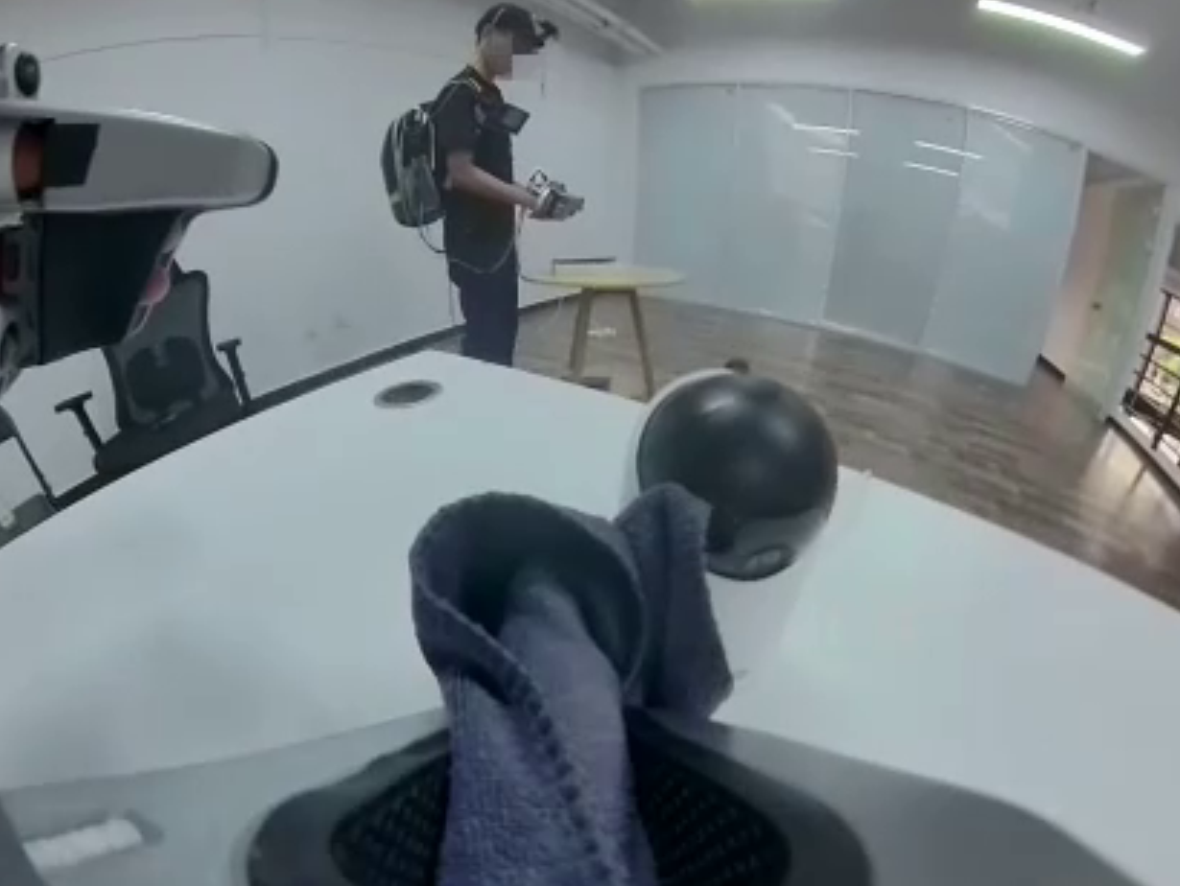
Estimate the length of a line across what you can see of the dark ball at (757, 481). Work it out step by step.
Physical span ≈ 5.9 cm
Edges: (668, 386), (811, 539)
Span in pixels = √((811 − 668)² + (539 − 386)²) = 209 px
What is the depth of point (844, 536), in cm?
23.3
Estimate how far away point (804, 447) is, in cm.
10.6
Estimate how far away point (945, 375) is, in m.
2.742
